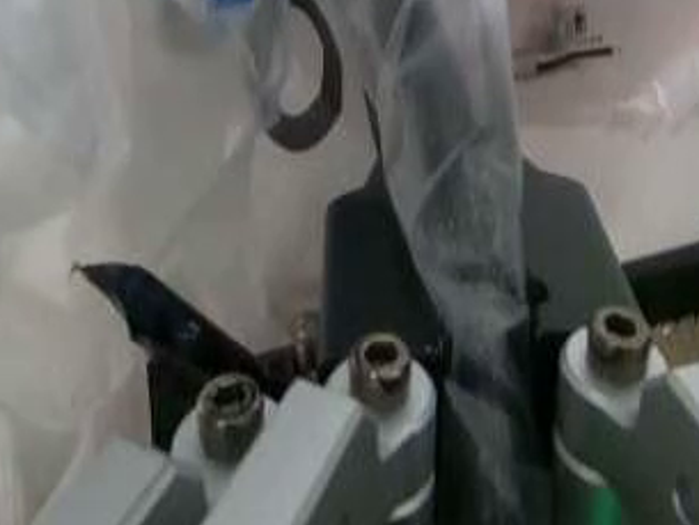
**Question:** depth of pixel (656,10)
Roughly is fine. Tell me briefly.
**Answer:** Looks like 343 millimetres.

**Question:** What distance separates pixel (569,452) from the camera? Roughly is fine. Tell me briefly.
**Answer:** Pixel (569,452) sits about 94 millimetres away.

**Question:** So how far away from us is pixel (663,223) in this picture? Roughly is fine. Tell me briefly.
**Answer:** Around 501 millimetres.

**Question:** Between pixel (544,124) and pixel (635,260), which is nearer the lens? Tell me briefly.
**Answer:** That would be pixel (544,124).

**Question:** Compute the depth of pixel (548,76) in camera coordinates. Roughly is fine. Tell me briefly.
**Answer:** Its depth is about 379 millimetres.

**Question:** Please report the distance between the lens and pixel (597,319). Roughly is fine. Tell me briefly.
**Answer:** Approximately 93 millimetres.

**Question:** how far is it pixel (635,260) to pixel (663,223)
Roughly is fine. Tell me briefly.
**Answer:** ~27 millimetres

